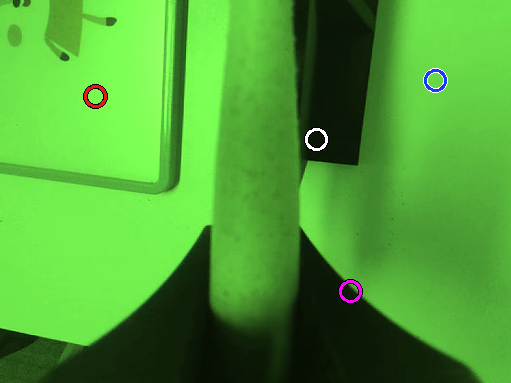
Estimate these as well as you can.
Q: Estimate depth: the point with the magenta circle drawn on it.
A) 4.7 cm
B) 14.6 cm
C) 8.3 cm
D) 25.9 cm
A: C) 8.3 cm
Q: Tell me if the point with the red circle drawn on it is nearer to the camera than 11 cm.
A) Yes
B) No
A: B) No
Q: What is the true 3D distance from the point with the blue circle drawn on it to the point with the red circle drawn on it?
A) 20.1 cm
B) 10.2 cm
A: A) 20.1 cm
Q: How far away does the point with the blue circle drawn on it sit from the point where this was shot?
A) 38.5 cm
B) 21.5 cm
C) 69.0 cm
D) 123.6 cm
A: B) 21.5 cm
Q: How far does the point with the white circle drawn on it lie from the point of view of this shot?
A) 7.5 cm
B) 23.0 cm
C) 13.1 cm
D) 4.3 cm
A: B) 23.0 cm
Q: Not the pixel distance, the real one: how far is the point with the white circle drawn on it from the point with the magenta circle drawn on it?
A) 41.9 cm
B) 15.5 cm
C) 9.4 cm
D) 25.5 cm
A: B) 15.5 cm
